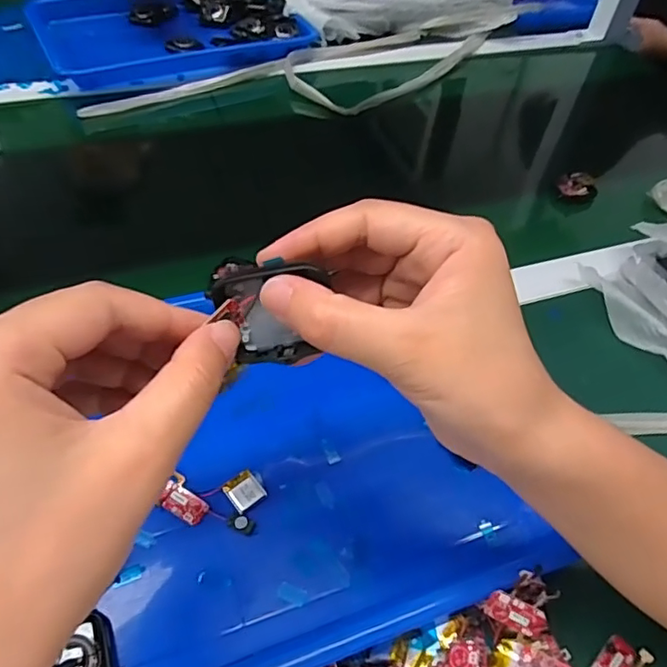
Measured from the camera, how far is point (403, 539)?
0.320 metres

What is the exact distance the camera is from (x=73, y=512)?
0.132 metres

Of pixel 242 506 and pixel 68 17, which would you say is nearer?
pixel 242 506

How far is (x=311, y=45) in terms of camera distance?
0.729m

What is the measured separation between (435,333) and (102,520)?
11.3 cm

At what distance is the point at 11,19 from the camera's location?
75.8 centimetres

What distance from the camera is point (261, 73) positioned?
68.7 cm

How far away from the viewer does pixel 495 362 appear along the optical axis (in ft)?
0.614

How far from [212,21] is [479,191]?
3.869 ft

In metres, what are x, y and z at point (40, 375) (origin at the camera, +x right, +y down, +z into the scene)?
(-0.075, 0.011, 0.141)

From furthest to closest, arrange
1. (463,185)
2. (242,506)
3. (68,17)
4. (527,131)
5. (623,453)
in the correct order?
(463,185) > (527,131) > (68,17) > (242,506) > (623,453)

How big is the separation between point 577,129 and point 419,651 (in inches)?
35.27

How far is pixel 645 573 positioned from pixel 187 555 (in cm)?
23.0

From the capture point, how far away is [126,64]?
649 mm

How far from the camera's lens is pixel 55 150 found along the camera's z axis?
40.82 inches

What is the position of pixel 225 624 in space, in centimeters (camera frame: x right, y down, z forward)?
(-5.7, 15.2, 29.0)

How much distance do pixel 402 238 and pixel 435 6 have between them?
2.297 feet

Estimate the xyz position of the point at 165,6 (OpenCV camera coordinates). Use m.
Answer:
(-0.232, -0.452, 0.761)

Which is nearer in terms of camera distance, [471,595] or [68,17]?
[471,595]

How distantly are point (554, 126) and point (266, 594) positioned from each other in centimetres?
88.4

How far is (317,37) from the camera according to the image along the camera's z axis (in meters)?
0.722

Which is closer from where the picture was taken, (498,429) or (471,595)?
(498,429)

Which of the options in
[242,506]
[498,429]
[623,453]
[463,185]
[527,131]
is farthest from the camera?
[463,185]
